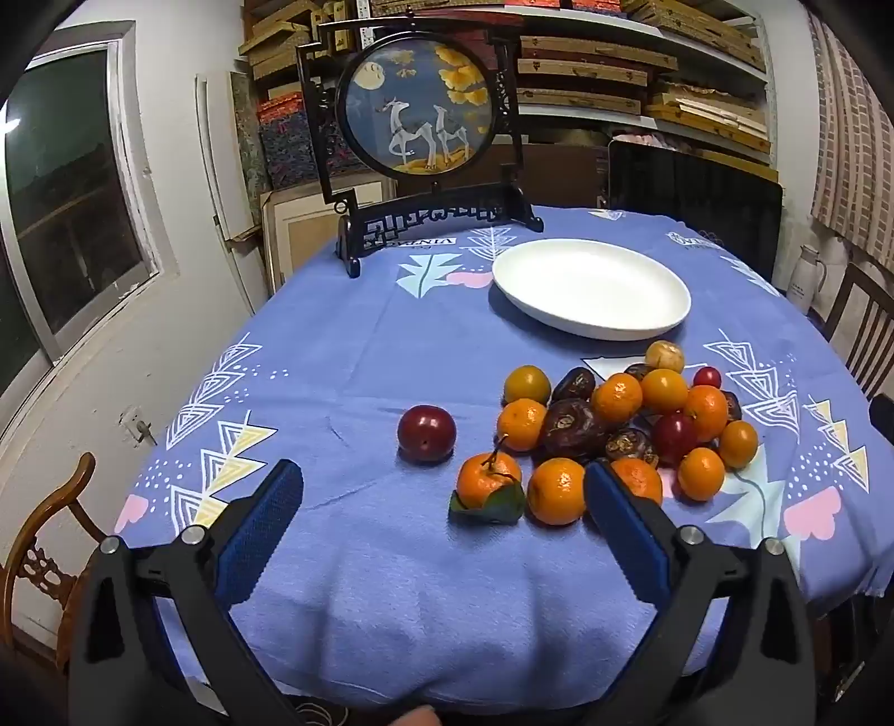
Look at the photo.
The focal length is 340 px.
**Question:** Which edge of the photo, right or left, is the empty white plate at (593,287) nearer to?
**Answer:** right

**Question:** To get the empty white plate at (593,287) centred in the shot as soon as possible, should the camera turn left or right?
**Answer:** right

